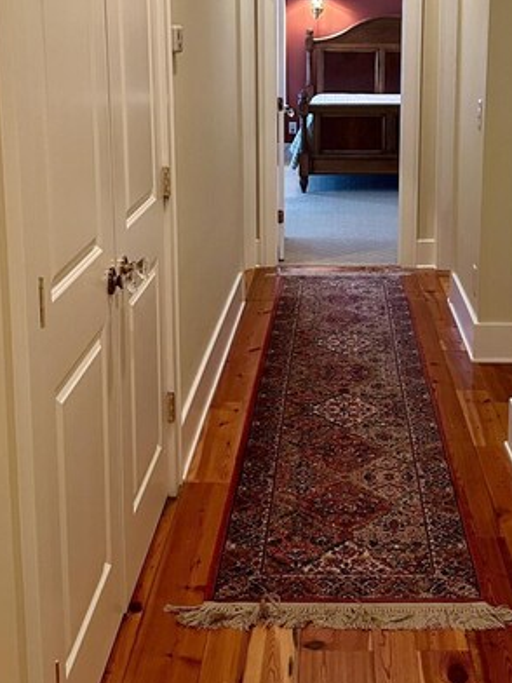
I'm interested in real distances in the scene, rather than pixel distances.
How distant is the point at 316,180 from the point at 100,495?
694 centimetres

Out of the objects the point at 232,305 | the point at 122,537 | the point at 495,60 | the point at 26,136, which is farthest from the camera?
the point at 232,305

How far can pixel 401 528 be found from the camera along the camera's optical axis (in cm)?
282

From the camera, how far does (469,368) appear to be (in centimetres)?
404

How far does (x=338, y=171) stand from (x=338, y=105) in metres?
0.57

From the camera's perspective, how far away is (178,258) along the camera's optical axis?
303 cm

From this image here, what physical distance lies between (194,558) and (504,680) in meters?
0.91

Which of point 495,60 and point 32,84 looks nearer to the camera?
point 32,84

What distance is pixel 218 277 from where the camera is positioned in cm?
408

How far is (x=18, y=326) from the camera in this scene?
5.00 feet

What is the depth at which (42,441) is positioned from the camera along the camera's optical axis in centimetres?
171

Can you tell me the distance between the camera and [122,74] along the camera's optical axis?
2.22m

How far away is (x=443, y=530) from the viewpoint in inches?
110

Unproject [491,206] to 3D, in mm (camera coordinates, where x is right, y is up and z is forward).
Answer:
(997, 567, 3901)

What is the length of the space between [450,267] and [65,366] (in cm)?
376

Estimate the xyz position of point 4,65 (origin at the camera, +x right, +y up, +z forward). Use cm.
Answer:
(-37, 41, 139)

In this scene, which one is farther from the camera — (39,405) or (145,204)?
(145,204)

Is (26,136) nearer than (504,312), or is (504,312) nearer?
(26,136)

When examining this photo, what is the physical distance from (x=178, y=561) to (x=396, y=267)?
10.8ft

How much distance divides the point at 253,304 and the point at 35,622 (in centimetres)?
342

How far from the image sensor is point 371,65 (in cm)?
933

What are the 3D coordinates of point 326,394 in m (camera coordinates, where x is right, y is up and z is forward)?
(0.28, -0.20, 3.80)

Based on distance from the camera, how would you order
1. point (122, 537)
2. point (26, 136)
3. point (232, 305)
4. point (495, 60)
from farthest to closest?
point (232, 305) > point (495, 60) > point (122, 537) > point (26, 136)
